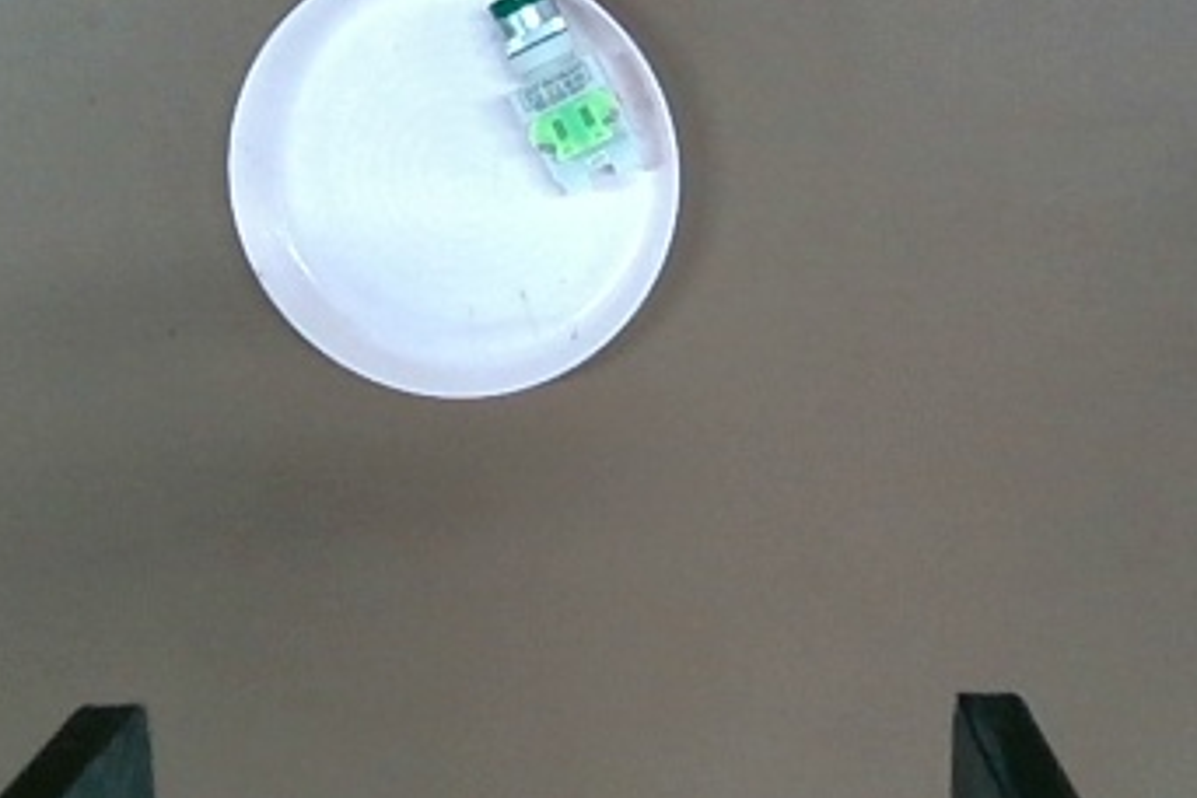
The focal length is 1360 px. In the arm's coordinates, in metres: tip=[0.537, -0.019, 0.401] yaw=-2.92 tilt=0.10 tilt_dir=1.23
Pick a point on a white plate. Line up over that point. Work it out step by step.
White plate: at (414, 236)
Going straight down, the gripper lands at: (676, 199)
Offset right in the image ~ -0.110 m
Offset up in the image ~ -0.017 m
Image right, in the arm's axes = (cos(yaw), sin(yaw)) = (cos(-2.92), sin(-2.92)) = (-0.976, -0.220)
Image up, in the arm's axes = (-sin(yaw), cos(yaw)) = (0.220, -0.976)
Move = offset right * image right + offset up * image up = -0.110 * (-0.976, -0.220) + (-0.017) * (0.220, -0.976) = (0.104, 0.041) m
New position = tip + move = (0.537, -0.019) + (0.104, 0.041) = (0.641, 0.022) m
Length of the move = sqrt(0.104**2 + 0.041**2) = 0.112 m
Lined up before moving (within 0.02 m)? 0.112 >= 0.02, so no
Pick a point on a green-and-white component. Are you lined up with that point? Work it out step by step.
Green-and-white component: at (561, 96)
Going straight down, the gripper lands at: (676, 199)
Offset right in the image ~ -0.043 m
Offset up in the image ~ 0.044 m
Image right, in the arm's axes = (cos(yaw), sin(yaw)) = (cos(-2.92), sin(-2.92)) = (-0.976, -0.220)
Image up, in the arm's axes = (-sin(yaw), cos(yaw)) = (0.220, -0.976)
Move = offset right * image right + offset up * image up = -0.043 * (-0.976, -0.220) + 0.044 * (0.220, -0.976) = (0.052, -0.033) m
New position = tip + move = (0.537, -0.019) + (0.052, -0.033) = (0.589, -0.052) m
Length of the move = sqrt(0.052**2 + (-0.033)**2) = 0.062 m
Lined up (within 0.02 m)? 0.062 >= 0.02, so no
